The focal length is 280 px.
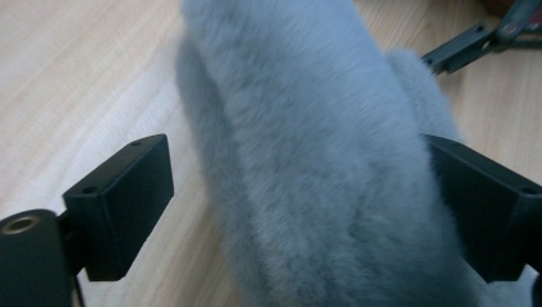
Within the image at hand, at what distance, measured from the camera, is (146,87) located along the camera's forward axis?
0.459ft

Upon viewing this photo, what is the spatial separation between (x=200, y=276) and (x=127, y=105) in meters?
0.088

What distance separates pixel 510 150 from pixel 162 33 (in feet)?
0.721

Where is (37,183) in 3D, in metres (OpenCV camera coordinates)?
(-0.099, 0.013, 0.117)

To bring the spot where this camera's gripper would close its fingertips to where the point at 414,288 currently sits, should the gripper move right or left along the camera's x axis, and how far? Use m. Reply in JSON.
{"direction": "right", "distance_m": 0.030}

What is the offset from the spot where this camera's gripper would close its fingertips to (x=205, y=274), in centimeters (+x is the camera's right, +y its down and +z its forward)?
(-3.8, 4.9, 0.5)

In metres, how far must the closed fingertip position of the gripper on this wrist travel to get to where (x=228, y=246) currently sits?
0.049

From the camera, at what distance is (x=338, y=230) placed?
78 millimetres

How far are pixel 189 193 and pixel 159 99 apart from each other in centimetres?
5.1

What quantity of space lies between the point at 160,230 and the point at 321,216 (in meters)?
0.075

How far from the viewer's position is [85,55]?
13.9cm

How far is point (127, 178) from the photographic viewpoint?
0.070m

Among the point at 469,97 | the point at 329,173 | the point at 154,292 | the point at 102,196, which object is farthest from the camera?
the point at 469,97

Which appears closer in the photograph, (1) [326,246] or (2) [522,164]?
(1) [326,246]

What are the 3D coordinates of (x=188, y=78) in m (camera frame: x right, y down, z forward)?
(-0.043, -0.039, 0.145)

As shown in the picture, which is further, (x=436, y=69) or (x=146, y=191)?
(x=436, y=69)

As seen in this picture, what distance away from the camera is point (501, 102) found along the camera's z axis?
18.5 centimetres

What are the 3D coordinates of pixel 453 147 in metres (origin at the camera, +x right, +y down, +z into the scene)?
(0.054, -0.002, 0.082)

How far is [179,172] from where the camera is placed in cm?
12.9

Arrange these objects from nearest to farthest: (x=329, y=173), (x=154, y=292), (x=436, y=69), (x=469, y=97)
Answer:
(x=329, y=173)
(x=154, y=292)
(x=436, y=69)
(x=469, y=97)

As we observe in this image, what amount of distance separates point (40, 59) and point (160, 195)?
0.354 feet

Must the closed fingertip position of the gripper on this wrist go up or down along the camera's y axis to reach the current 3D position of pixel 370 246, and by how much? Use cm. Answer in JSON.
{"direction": "down", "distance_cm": 2.4}

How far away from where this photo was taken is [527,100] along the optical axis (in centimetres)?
19.0

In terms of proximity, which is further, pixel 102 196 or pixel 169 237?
pixel 169 237

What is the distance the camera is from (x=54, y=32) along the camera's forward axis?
0.140m

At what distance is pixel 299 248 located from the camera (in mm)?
78
